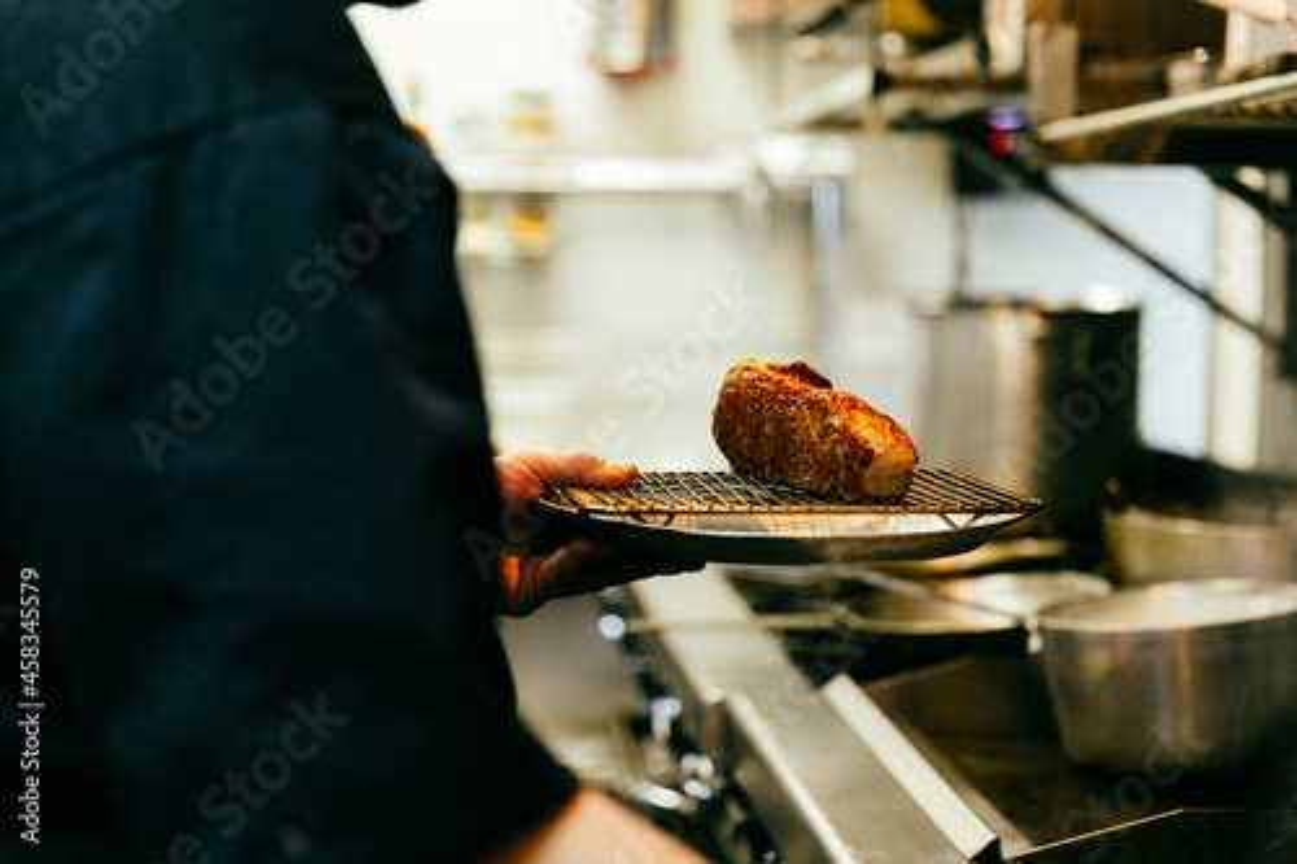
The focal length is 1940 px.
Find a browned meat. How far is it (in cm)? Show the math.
Pixel: (810, 434)
Endpoints: (719, 398), (911, 476)
Size in the image = √((911 - 719)² + (476 - 398)²) = 207 px
Real size ≈ 14.2 cm
Distance = focal length × real size / size in the image = 1940 × 14.2 / 207 = 133.1 cm
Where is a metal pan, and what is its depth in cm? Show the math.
Pixel: (787, 517)
Endpoints: (538, 507), (1036, 512)
Size in the image = √((1036 - 538)² + (512 - 507)²) = 498 px
Real size ≈ 28.5 cm
Distance = focal length × real size / size in the image = 1940 × 28.5 / 498 = 111.0 cm
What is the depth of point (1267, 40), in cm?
126.1
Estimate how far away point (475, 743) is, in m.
0.815
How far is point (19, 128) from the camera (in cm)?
83.3
